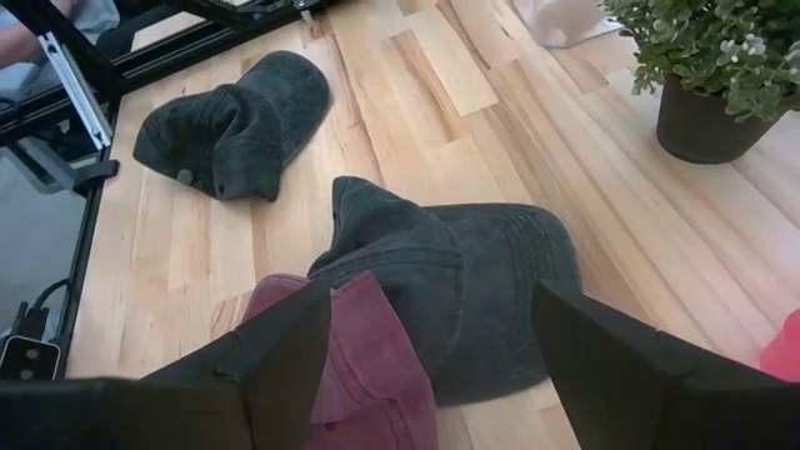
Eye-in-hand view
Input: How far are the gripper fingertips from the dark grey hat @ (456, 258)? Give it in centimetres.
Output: 16.8 centimetres, roughly.
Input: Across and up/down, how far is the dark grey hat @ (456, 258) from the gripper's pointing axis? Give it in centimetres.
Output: It's 2.9 centimetres right and 6.0 centimetres down.
